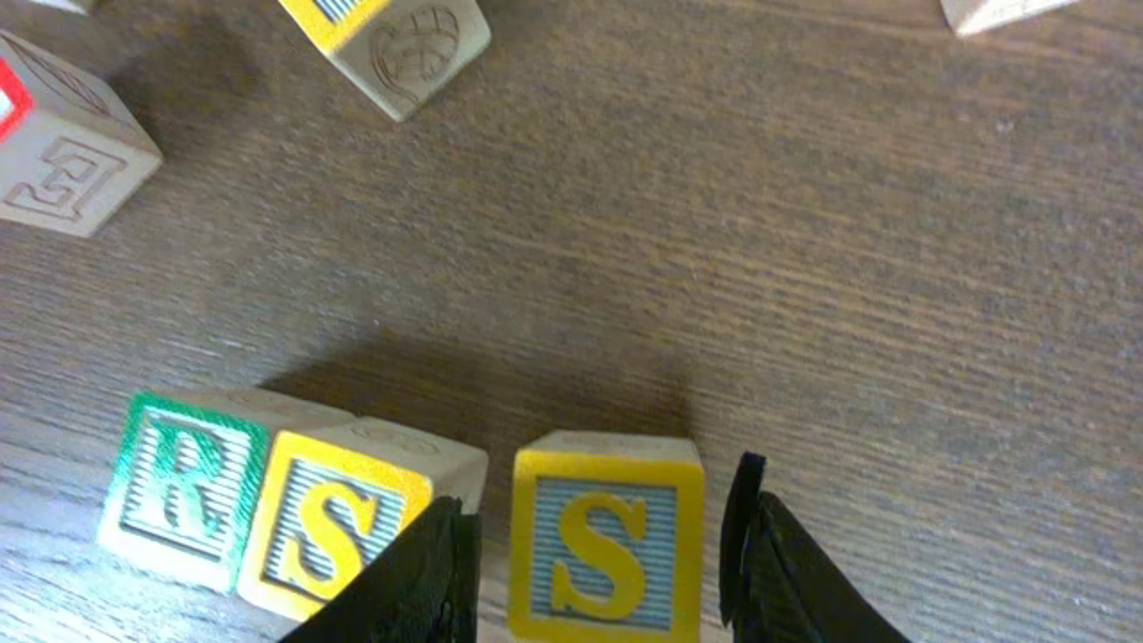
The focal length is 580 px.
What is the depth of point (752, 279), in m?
0.12
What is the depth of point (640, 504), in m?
0.09
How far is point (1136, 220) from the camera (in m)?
0.11
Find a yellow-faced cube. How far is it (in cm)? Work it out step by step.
Position in the image: (604, 484)
Edges: (511, 535), (700, 540)
Apparent size = sqrt((700 - 511)^2 + (540 - 535)^2) = 189 px
True size ≈ 2.9 cm
Distance = focal length * true size / apparent size = 580 * 2.9 / 189 = 8.9 cm
